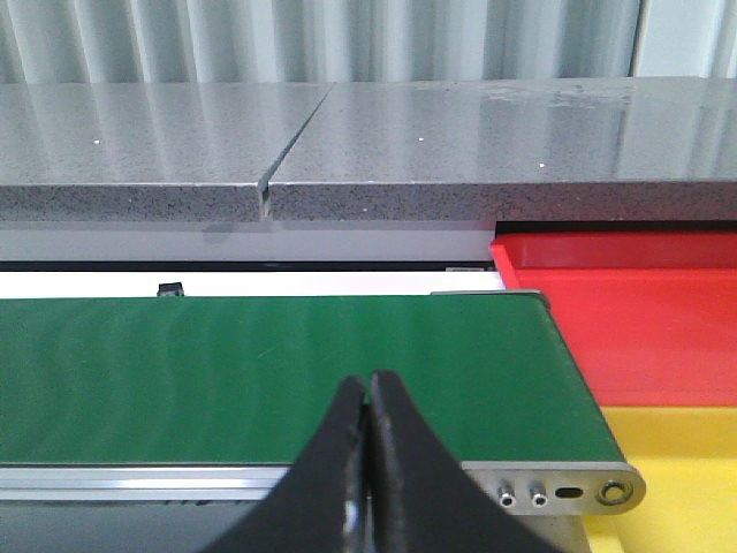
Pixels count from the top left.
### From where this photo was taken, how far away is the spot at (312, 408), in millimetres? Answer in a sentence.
The spot at (312, 408) sits 284 millimetres from the camera.

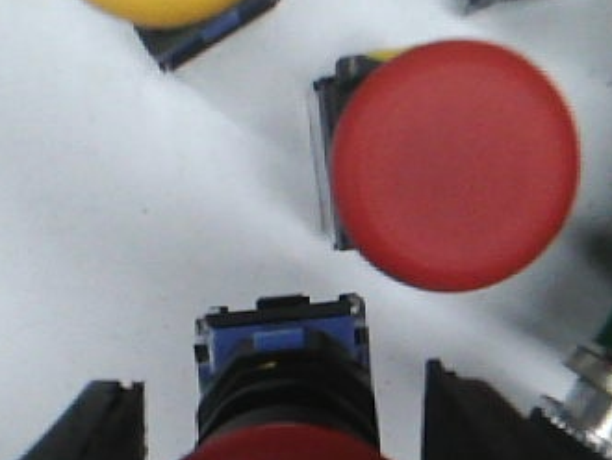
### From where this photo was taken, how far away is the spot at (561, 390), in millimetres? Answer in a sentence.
The spot at (561, 390) sits 224 millimetres from the camera.

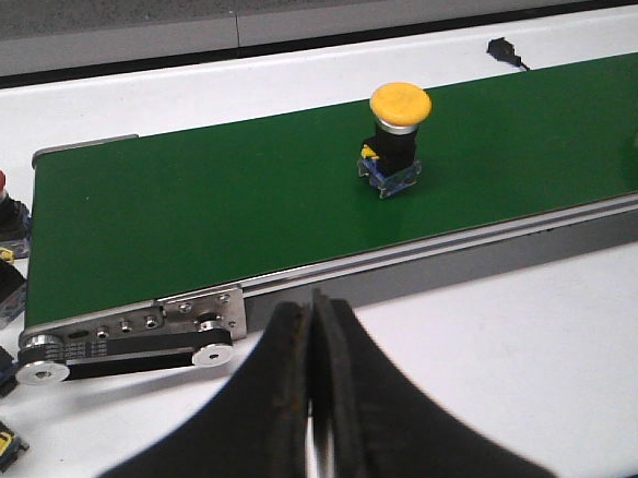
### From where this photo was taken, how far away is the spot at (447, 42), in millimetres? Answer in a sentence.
The spot at (447, 42) sits 615 millimetres from the camera.

